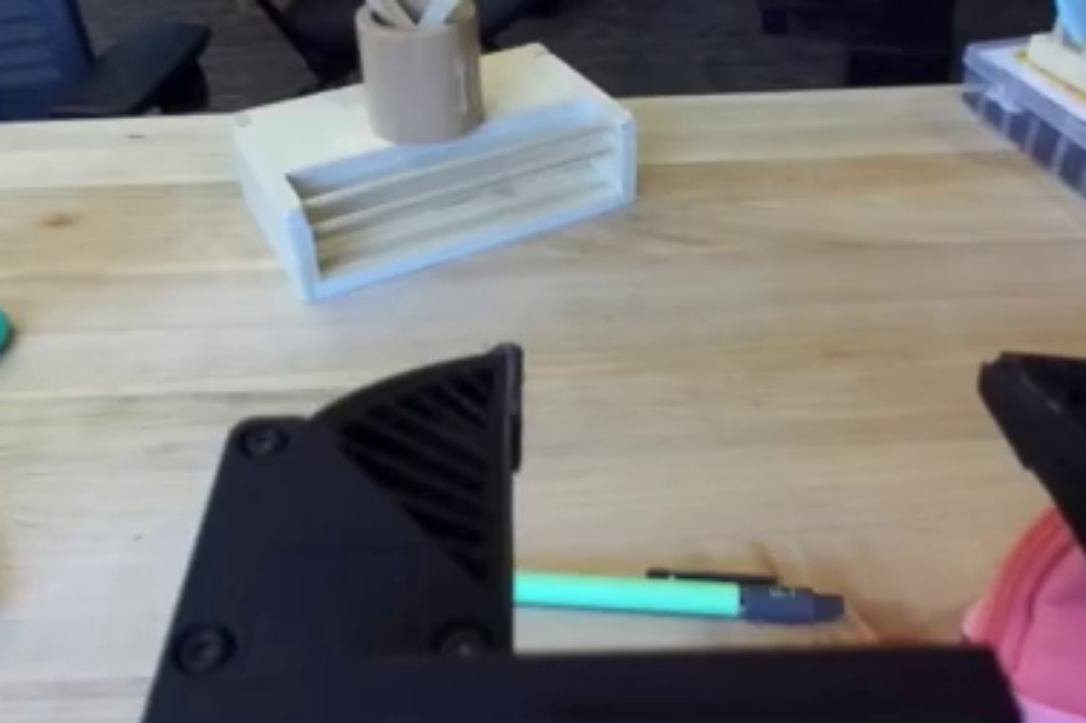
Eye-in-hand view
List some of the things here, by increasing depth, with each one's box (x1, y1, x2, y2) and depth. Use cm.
- teal pen: [513, 570, 844, 625]; 34.5 cm
- white wooden box: [230, 46, 637, 300]; 49.0 cm

